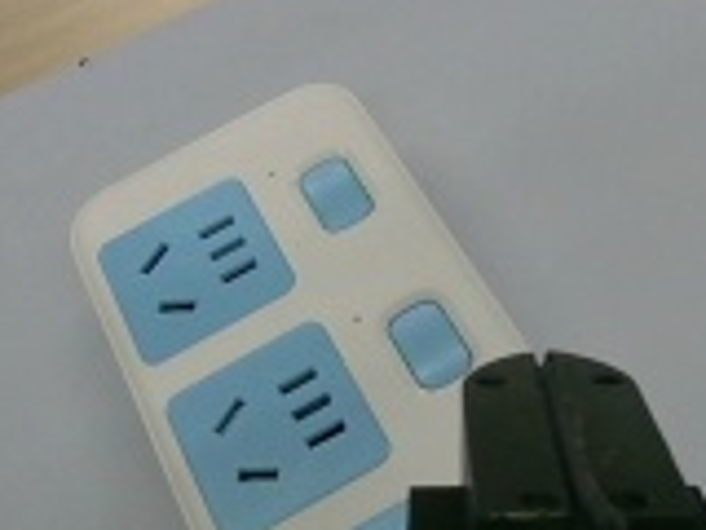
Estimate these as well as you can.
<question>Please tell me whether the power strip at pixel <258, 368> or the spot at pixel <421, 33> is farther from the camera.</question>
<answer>the spot at pixel <421, 33></answer>
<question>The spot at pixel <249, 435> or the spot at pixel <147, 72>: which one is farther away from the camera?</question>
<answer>the spot at pixel <147, 72></answer>
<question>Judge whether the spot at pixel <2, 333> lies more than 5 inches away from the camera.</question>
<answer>yes</answer>
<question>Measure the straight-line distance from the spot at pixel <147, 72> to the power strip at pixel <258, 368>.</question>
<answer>around 4.9 inches</answer>
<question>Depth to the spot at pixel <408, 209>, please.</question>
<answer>around 7.8 inches</answer>
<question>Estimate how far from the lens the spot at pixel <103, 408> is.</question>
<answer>around 8.9 inches</answer>
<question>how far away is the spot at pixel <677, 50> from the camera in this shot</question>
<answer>around 9.5 inches</answer>
